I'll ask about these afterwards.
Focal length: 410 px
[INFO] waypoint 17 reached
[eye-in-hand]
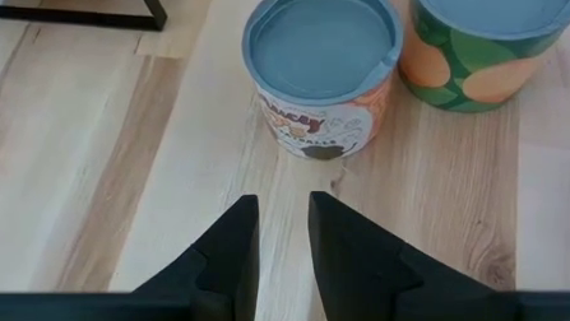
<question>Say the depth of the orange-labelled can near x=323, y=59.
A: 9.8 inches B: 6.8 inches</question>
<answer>B: 6.8 inches</answer>
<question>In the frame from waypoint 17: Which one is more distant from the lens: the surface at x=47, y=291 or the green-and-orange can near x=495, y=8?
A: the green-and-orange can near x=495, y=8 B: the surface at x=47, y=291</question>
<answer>B: the surface at x=47, y=291</answer>
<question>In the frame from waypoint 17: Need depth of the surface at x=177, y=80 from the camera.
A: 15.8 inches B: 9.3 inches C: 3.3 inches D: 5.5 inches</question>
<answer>B: 9.3 inches</answer>
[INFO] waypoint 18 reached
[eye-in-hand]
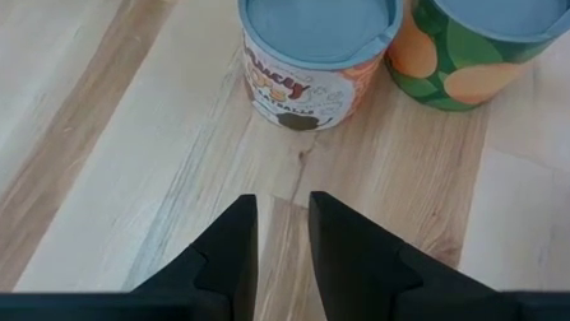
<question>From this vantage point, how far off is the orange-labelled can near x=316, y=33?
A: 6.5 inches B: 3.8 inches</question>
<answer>A: 6.5 inches</answer>
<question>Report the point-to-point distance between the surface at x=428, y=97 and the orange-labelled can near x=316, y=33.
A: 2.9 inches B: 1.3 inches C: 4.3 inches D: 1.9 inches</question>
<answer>A: 2.9 inches</answer>
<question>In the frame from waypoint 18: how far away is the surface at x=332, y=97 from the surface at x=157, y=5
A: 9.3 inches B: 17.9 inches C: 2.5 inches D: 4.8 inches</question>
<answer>D: 4.8 inches</answer>
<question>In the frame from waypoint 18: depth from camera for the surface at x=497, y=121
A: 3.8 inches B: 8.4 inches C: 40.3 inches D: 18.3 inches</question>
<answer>B: 8.4 inches</answer>
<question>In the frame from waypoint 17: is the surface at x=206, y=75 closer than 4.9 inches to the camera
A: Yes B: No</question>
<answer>B: No</answer>
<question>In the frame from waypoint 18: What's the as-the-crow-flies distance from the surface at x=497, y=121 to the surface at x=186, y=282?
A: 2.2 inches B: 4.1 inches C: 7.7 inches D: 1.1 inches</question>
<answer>C: 7.7 inches</answer>
